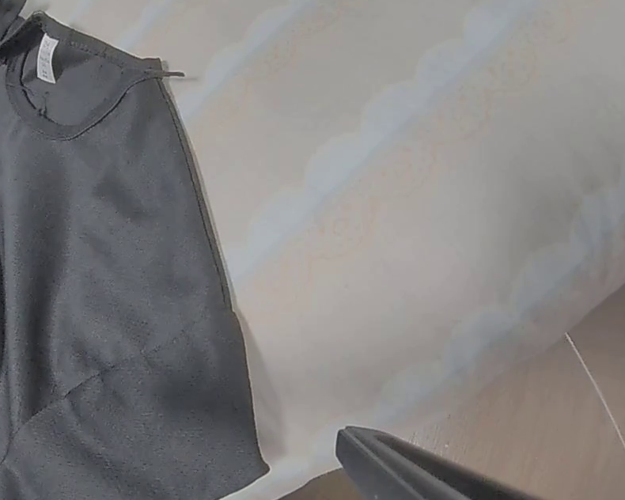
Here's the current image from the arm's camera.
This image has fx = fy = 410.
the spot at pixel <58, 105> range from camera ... 8.1 inches
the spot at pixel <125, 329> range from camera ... 5.9 inches
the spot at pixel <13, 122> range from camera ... 8.2 inches
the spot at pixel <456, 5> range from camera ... 6.3 inches
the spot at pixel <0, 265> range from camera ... 7.2 inches
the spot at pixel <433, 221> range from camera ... 5.6 inches
